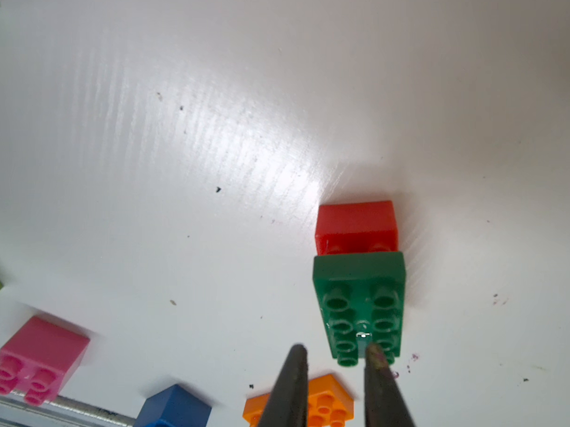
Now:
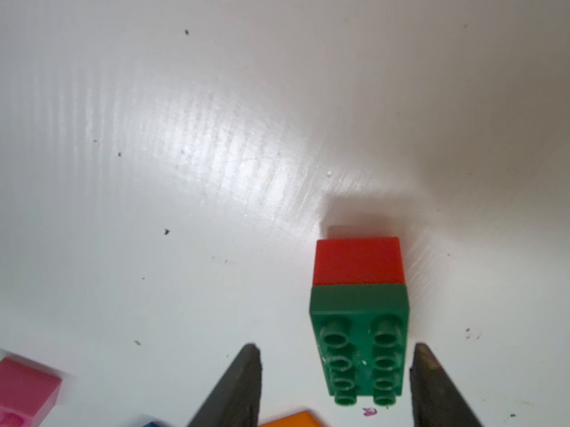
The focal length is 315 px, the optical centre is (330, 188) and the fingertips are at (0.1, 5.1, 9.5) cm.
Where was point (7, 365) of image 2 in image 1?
[36, 323]
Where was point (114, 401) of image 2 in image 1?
[140, 362]
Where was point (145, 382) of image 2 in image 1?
[173, 344]
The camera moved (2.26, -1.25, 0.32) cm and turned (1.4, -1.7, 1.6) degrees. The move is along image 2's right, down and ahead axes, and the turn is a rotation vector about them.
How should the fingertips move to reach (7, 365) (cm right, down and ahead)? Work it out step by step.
Same point in image 1: (36, 323)
Lens distortion: small
Without the rotation = (36, 323) rotated by (-1.4, 1.7, -1.6) degrees = (54, 336)
Shift in x = 54 - 7 = 47 px
Pixels from centre = 54 - 330 = -276 px
Depth = (focal length * move right - pixels from centre * move ahead) / shift = (315 * 2.26 - (-276) * 0.32) / 47 = (711.9 - (-88.32)) / 47 = 800.22 / 47 = 17.0 cm
Right of the camera ≈ -17.6 cm
Down from the camera ≈ 8.9 cm
Offset = (right, down, depth) - fingertips = (-17.6, 8.9, 17.0) - (0.1, 5.1, 9.5) = (-17.7, 3.8, 7.5) cm
Between the fingers? no
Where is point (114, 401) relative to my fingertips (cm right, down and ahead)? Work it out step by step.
Same point in image 1: (140, 362)
Lens distortion: small
Without the rotation = (140, 362) rotated by (-1.4, 1.7, -1.6) degrees = (155, 374)
Shift in x = 155 - 114 = 41 px
Pixels from centre = 155 - 330 = -175 px
Depth = (focal length * move right - pixels from centre * move ahead) / shift = (315 * 2.26 - (-175) * 0.32) / 41 = (711.9 - (-56)) / 41 = 767.9 / 41 = 18.7 cm
Right of the camera ≈ -12.9 cm
Down from the camera ≈ 11.9 cm
Offset = (right, down, depth) - fingertips = (-12.9, 11.9, 18.7) - (0.1, 5.1, 9.5) = (-13.0, 6.8, 9.2) cm
Between the fingers? no
